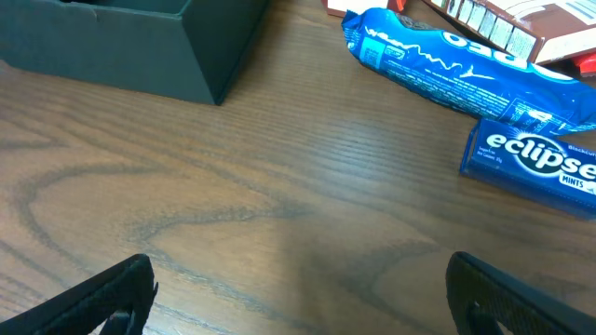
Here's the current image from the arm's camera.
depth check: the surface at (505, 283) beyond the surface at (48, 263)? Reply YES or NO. NO
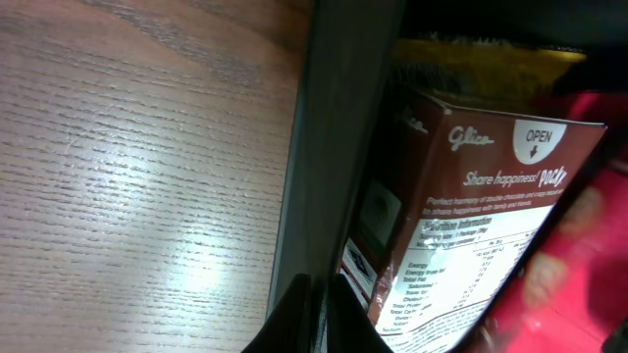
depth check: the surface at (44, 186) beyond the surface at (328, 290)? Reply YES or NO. YES
